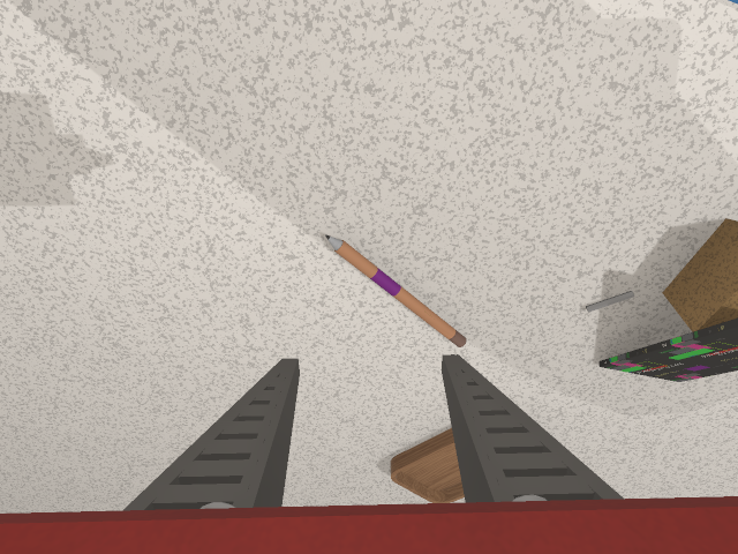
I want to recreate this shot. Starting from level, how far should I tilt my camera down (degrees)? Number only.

52

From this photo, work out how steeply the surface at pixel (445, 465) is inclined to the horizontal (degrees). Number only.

0

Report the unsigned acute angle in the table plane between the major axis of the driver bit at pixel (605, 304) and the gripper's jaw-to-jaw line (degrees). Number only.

28

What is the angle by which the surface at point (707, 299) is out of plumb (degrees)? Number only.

0

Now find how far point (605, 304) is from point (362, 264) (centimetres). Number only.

17

